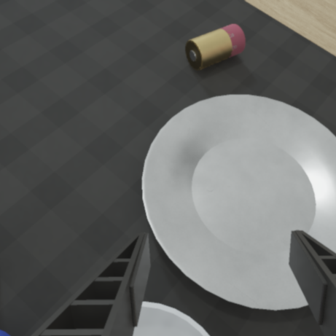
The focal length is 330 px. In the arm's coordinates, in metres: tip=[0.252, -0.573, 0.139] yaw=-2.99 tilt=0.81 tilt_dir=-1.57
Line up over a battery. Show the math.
Battery: at (215, 47)
Spot straight below the gripper: (185, 290)
Offset right in the image ≈ 0.030 m
Offset up in the image ≈ 0.245 m
Image right, in the arm's axes = (cos(yaw), sin(yaw)) = (cos(-2.99), sin(-2.99)) = (-0.989, -0.151)
Image up, in the arm's axes = (-sin(yaw), cos(yaw)) = (0.151, -0.989)
Move = offset right · image right + offset up · image up = 0.030 · (-0.989, -0.151) + 0.245 · (0.151, -0.989) = (0.007, -0.247) m
Target = tip + move = (0.252, -0.573) + (0.007, -0.247) = (0.259, -0.820) m
Distance to move = √(0.007² + (-0.247)²) = 0.247 m
Lined up already (within 0.02 m)? 0.247 ≥ 0.02, so no
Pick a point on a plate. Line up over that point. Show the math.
Plate: at (251, 196)
Spot straight below the gripper: (185, 290)
Offset right in the image ≈ 0.061 m
Offset up in the image ≈ 0.083 m
Image right, in the arm's axes = (cos(yaw), sin(yaw)) = (cos(-2.99), sin(-2.99)) = (-0.989, -0.151)
Image up, in the arm's axes = (-sin(yaw), cos(yaw)) = (0.151, -0.989)
Move = offset right · image right + offset up · image up = 0.061 · (-0.989, -0.151) + 0.083 · (0.151, -0.989) = (-0.048, -0.091) m
Target = tip + move = (0.252, -0.573) + (-0.048, -0.091) = (0.204, -0.664) m
Distance to move = √((-0.048)² + (-0.091)²) = 0.103 m
Lined up already (within 0.02 m)? 0.103 ≥ 0.02, so no
